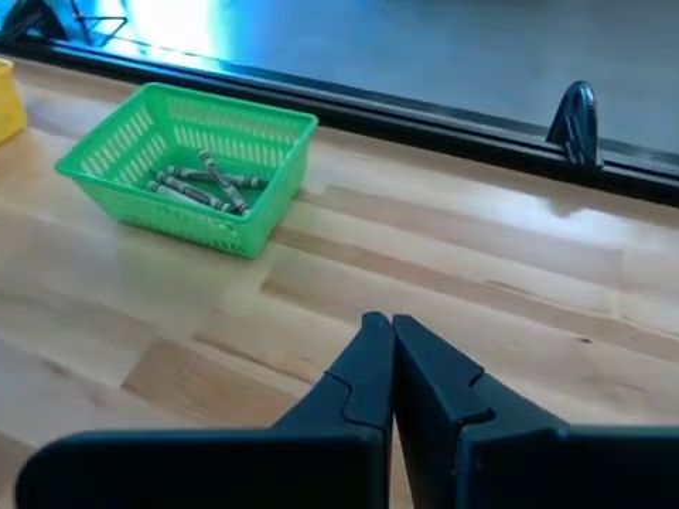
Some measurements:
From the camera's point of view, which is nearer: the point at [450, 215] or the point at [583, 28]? The point at [450, 215].
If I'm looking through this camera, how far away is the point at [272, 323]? Approx. 29.7 centimeters.
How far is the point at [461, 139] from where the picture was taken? Approx. 38.2 centimeters.
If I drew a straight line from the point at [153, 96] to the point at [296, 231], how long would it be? Approx. 16.3 centimeters.
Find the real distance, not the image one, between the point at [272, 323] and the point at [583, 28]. Approx. 269.5 centimeters.
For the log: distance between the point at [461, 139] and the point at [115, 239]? Approx. 28.5 centimeters.
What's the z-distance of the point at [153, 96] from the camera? Approx. 37.2 centimeters.
